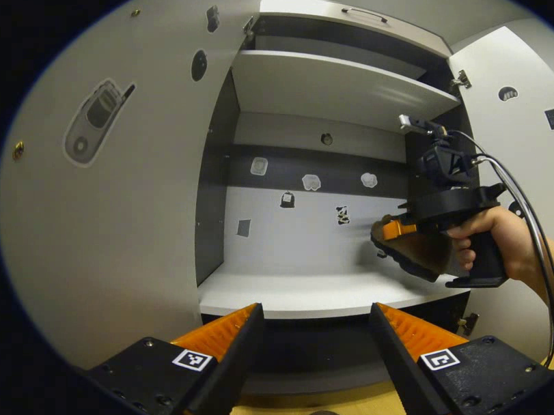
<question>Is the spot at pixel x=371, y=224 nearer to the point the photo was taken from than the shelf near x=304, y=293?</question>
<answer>no</answer>
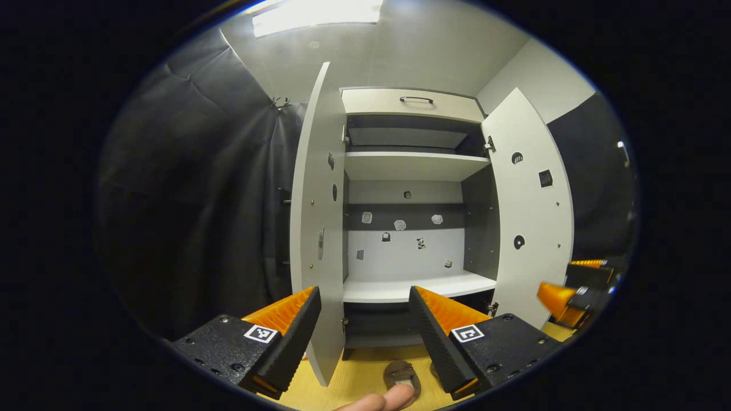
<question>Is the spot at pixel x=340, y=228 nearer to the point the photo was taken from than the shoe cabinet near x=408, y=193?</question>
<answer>yes</answer>
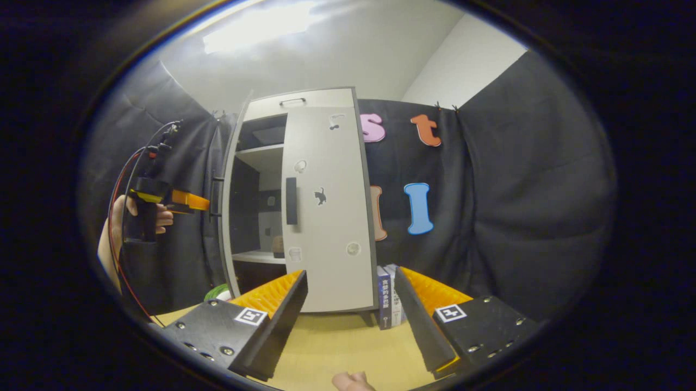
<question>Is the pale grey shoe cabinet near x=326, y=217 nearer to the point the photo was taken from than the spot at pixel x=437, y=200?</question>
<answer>yes</answer>
